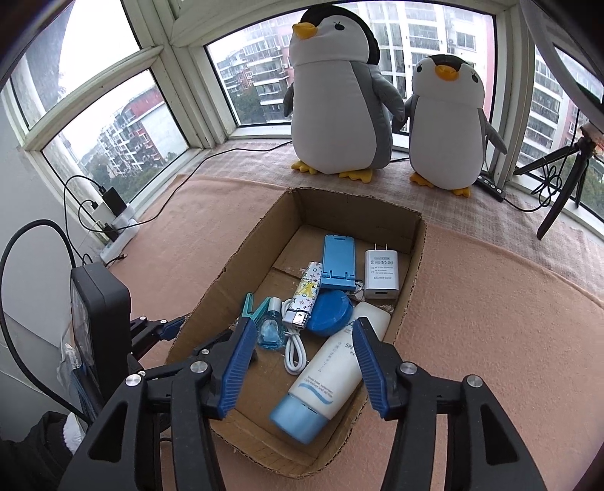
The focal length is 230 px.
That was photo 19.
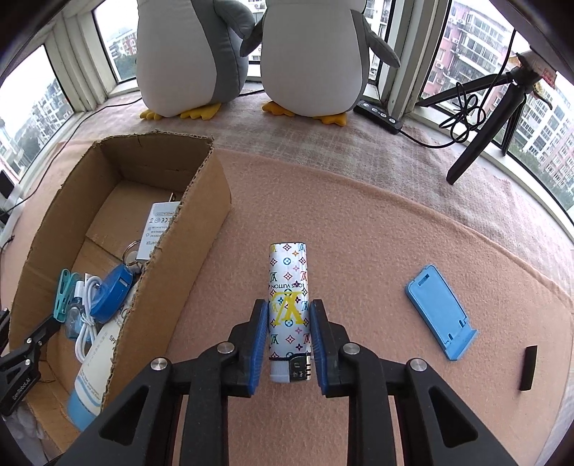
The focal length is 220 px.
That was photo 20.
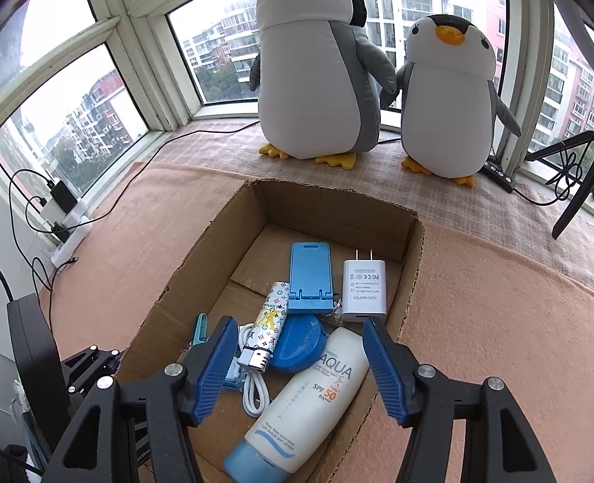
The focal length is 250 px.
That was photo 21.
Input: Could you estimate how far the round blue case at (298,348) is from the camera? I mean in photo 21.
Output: approx. 168 millimeters
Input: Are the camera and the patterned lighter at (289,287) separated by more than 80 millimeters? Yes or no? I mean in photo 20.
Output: yes
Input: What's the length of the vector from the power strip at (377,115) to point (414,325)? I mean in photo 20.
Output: approx. 250 millimeters
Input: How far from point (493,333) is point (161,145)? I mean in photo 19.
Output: approx. 802 millimeters
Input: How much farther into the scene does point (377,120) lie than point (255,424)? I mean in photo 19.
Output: approx. 107 millimeters
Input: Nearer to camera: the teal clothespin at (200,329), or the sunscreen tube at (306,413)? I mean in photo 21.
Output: the sunscreen tube
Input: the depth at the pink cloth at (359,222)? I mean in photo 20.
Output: approx. 174 millimeters
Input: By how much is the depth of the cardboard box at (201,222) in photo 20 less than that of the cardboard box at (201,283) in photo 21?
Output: 85 millimeters
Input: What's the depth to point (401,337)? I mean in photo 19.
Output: approx. 212 millimeters
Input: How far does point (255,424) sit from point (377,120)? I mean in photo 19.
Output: approx. 419 millimeters
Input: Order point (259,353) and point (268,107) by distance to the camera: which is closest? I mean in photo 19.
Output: point (259,353)
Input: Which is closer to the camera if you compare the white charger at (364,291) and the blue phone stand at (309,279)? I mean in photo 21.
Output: the white charger
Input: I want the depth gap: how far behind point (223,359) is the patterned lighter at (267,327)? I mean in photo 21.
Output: approx. 95 millimeters
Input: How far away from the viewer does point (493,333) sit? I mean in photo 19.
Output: approx. 182 millimeters
